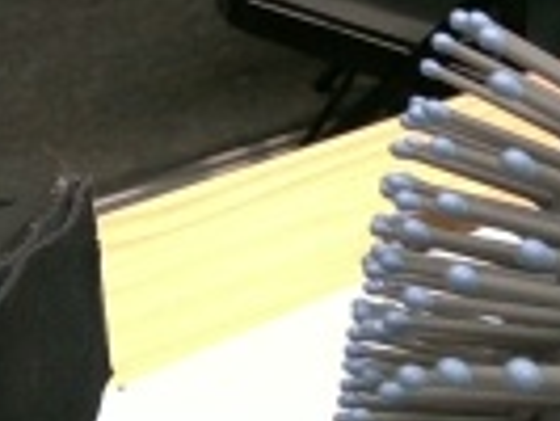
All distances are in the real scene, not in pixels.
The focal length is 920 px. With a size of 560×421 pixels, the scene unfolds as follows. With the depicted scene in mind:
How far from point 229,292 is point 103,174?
3.284 ft

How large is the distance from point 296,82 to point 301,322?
1.200 metres

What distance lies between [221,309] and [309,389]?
0.065 m

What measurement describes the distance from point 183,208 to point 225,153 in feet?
3.213

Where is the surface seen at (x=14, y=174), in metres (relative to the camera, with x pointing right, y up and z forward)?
(-0.364, 0.049, 1.338)

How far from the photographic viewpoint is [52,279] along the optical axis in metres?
0.094

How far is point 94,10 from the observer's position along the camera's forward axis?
1.628 metres

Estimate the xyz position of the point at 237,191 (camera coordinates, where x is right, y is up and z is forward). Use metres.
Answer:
(-0.017, 0.008, 0.415)

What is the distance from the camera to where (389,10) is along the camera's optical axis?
0.880 m

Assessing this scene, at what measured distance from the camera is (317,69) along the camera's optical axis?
1.532 metres

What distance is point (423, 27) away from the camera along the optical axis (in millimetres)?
867

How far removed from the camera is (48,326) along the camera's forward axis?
93mm

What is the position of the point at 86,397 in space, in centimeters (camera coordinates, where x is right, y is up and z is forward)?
(-2.1, -2.0, 10.2)

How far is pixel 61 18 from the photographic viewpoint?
161.2 cm

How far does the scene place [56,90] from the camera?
4.827ft

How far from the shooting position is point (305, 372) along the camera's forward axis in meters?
0.319
